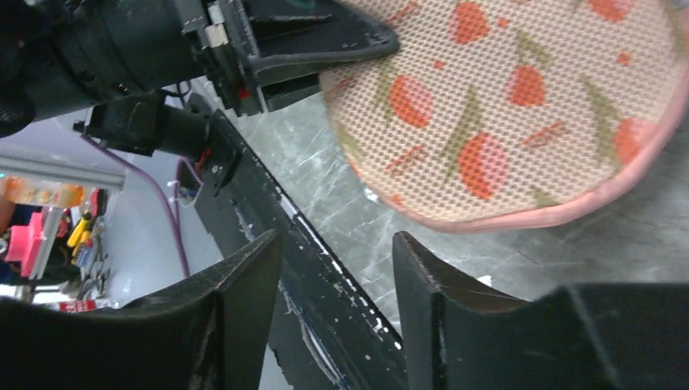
camera-to-pixel (611, 233) distance = 18.4 cm
viewer distance to pixel (44, 272) = 119.6 cm
pixel (227, 364) camera distance = 7.8 cm
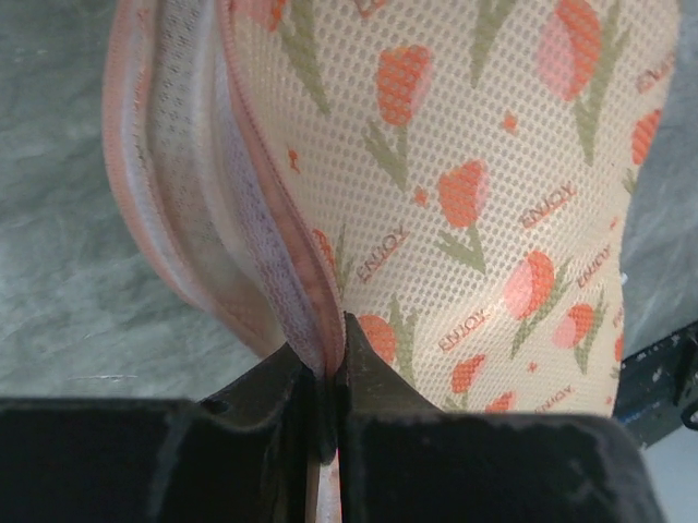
camera-to-pixel (276, 76) distance = 11.0 cm
viewer distance to pixel (456, 328) = 17.7 cm
pixel (216, 341) camera distance = 17.2 cm
